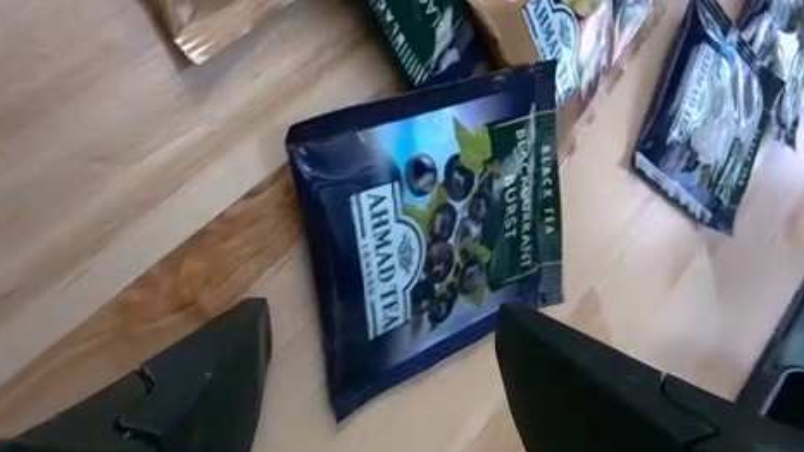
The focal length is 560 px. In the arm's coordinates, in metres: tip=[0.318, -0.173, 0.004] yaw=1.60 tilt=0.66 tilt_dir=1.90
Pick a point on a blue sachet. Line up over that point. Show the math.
Blue sachet: pixel (427, 235)
Going straight down, the gripper lands at: (371, 321)
Error right in the image ~ 0.014 m
Error up in the image ~ 0.017 m
Image right, in the arm's axes = (cos(yaw), sin(yaw)) = (cos(1.60), sin(1.60)) = (-0.029, 1.000)
Image up, in the arm's axes = (-sin(yaw), cos(yaw)) = (-1.000, -0.029)
Move = error right * image right + error up * image up = 0.014 * (-0.029, 1.000) + 0.017 * (-1.000, -0.029) = (-0.017, 0.014) m
New position = tip + move = (0.318, -0.173) + (-0.017, 0.014) = (0.301, -0.159) m
Length of the move = sqrt((-0.017)**2 + 0.014**2) = 0.022 m
Lined up before the move (within 0.02 m)? 0.022 >= 0.02, so no
